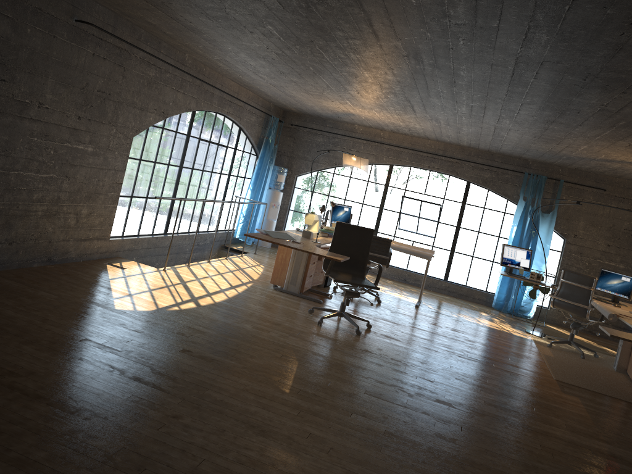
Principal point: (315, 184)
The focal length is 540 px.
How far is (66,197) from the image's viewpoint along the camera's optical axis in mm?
5247

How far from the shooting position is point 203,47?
596cm

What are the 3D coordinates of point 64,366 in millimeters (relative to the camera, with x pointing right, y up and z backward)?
(-1449, -1054, -3140)

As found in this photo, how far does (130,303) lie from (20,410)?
2.07 metres

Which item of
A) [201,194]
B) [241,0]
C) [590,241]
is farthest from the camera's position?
[201,194]

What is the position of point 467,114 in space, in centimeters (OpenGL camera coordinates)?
(174, 80, -625)

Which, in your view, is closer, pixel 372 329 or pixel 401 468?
pixel 401 468

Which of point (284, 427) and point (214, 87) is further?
point (214, 87)

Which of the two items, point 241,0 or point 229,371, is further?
point 241,0

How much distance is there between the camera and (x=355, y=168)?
7715 millimetres

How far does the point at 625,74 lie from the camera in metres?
3.55

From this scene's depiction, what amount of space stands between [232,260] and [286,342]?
3.29m

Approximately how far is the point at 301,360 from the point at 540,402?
2.08m

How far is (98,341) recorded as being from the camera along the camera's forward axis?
3633 mm

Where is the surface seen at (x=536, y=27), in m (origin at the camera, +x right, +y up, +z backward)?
(1.26, 0.89, -3.10)

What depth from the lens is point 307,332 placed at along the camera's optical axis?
5.01 meters

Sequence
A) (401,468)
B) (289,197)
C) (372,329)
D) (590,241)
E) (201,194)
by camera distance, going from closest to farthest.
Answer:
(401,468) < (372,329) < (590,241) < (289,197) < (201,194)

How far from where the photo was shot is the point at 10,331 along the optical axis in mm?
3454

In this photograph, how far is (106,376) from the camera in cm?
314

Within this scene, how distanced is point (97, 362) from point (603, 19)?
11.2 feet

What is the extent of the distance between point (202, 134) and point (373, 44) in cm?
3252

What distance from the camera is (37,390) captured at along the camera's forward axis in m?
2.80

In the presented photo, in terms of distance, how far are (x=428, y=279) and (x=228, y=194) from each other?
15.2m
